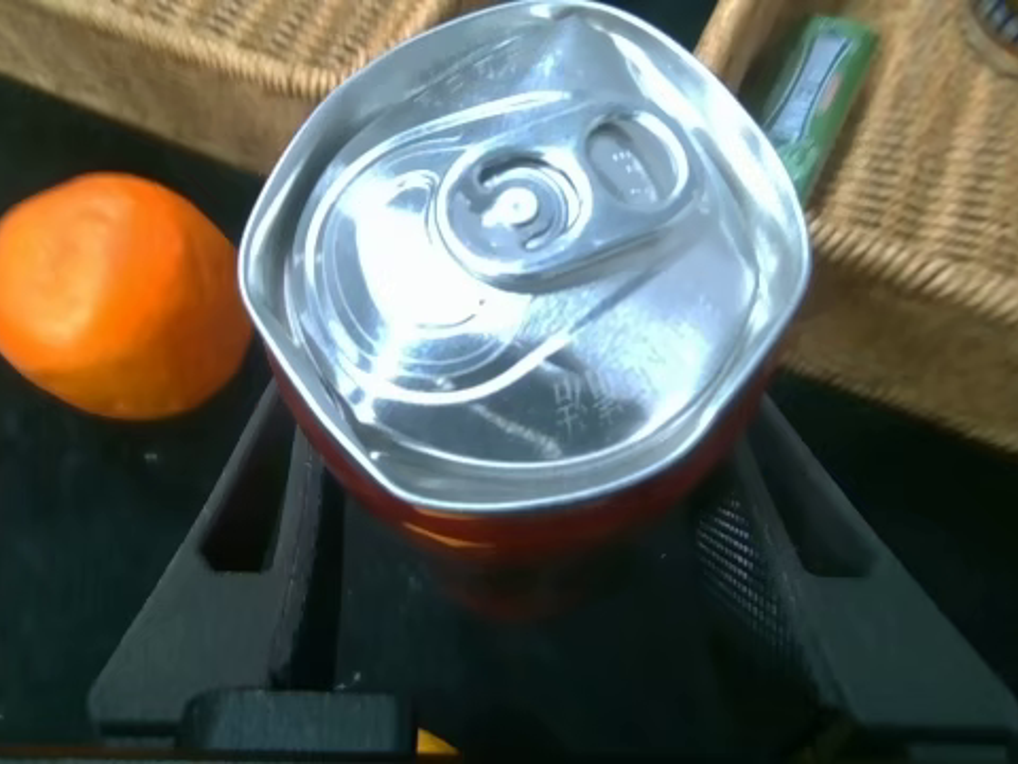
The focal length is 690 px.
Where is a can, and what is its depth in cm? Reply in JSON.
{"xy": [527, 253], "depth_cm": 8.4}
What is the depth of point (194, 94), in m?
0.23
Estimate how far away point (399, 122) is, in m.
0.10
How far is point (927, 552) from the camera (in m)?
0.19
